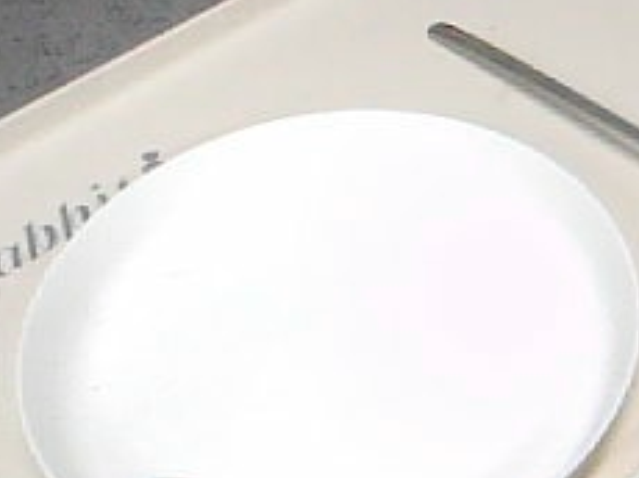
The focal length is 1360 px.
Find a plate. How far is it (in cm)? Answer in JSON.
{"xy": [351, 323], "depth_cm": 41.9}
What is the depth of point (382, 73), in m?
0.511
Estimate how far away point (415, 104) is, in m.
0.496
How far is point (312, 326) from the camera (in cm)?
41.9
